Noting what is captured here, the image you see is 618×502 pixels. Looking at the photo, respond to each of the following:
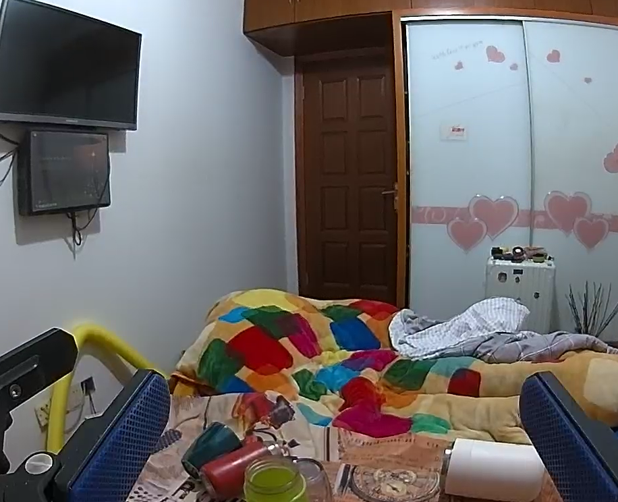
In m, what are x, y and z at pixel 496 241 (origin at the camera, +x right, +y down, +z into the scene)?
(1.062, -0.055, 2.209)

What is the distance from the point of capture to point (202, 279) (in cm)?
231.3

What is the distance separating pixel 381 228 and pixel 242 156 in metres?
1.137

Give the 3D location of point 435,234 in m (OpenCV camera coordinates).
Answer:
(0.732, -0.098, 2.348)

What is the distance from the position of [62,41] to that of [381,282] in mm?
2612

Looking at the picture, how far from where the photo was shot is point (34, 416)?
121.7 centimetres

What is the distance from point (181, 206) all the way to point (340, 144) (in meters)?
1.445

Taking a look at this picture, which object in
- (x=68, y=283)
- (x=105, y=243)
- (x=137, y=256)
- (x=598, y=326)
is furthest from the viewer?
(x=598, y=326)

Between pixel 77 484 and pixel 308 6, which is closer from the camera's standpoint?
pixel 77 484

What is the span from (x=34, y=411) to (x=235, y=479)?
1177mm

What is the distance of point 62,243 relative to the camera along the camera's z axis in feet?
4.563

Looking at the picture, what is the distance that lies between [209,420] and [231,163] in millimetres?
1902

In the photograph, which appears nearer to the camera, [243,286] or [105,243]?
[105,243]

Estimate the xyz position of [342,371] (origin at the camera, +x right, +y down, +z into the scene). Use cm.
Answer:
(9.0, 33.3, 112.0)

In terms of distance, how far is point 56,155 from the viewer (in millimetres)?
1254

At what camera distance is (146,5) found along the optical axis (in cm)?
165.5

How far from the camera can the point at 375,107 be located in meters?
2.939

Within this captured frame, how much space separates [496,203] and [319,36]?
1.643 meters

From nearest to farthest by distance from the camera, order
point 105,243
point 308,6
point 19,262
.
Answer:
1. point 19,262
2. point 105,243
3. point 308,6

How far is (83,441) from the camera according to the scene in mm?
88

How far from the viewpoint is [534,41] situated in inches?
75.84

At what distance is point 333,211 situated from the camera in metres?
3.186

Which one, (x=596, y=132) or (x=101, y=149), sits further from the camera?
(x=596, y=132)
